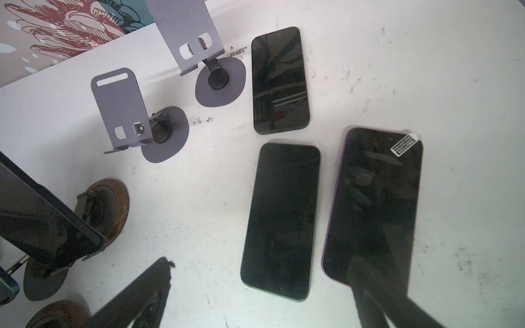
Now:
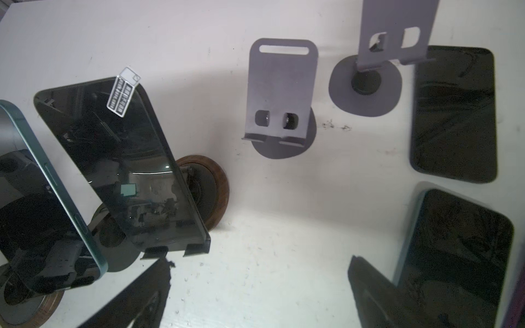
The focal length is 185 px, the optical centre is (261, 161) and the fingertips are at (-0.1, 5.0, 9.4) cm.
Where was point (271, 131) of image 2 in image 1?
[129, 140]
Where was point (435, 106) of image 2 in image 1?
[270, 80]
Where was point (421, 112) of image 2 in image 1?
[259, 88]
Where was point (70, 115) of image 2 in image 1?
out of view
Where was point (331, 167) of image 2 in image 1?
[201, 153]
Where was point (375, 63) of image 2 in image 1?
[190, 67]
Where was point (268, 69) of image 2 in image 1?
[107, 97]
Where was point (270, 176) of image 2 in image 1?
[158, 177]
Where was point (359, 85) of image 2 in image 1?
[213, 83]
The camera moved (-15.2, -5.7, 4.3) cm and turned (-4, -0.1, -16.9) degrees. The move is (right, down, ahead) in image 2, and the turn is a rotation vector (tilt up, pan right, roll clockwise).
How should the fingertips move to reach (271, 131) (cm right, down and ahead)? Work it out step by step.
Match in image 1: (129, 140)
Lens distortion: small
Without the rotation = (129, 140) rotated by (4, 0.1, 16.9) degrees = (141, 89)
Disparity in x = 141 − 271 = -130 px
Pixels from centre = 141 − 261 = -120 px
Depth = (focal length × move right − pixels from centre × move ahead) / disparity = (185 × (-15.2) − (-120) × 4.3) / (-130) = (-2812 − (-516)) / (-130) = -2296 / (-130) = 17.7 cm
Right of the camera ≈ 0.9 cm
Down from the camera ≈ -2.7 cm
Offset = (right, down, depth) − fingertips = (0.9, -2.7, 17.7) − (-0.1, 5.0, 9.4) = (1.0, -7.7, 8.3) cm
Would closing now pinch that exact spot? no
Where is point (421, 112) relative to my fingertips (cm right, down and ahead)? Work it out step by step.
Match in image 1: (259, 88)
Lens distortion: small
Without the rotation = (259, 88) rotated by (4, 0.1, 16.9) degrees = (283, 76)
Disparity in x = 283 − 421 = -138 px
Pixels from centre = 283 − 261 = 22 px
Depth = (focal length × move right − pixels from centre × move ahead) / disparity = (185 × (-15.2) − 22 × 4.3) / (-138) = (-2812 − 94.6) / (-138) = -2906.6 / (-138) = 21.1 cm
Right of the camera ≈ 18.3 cm
Down from the camera ≈ -5.2 cm
Offset = (right, down, depth) − fingertips = (18.3, -5.2, 21.1) − (-0.1, 5.0, 9.4) = (18.4, -10.2, 11.7) cm
Would closing now pinch that exact spot? no
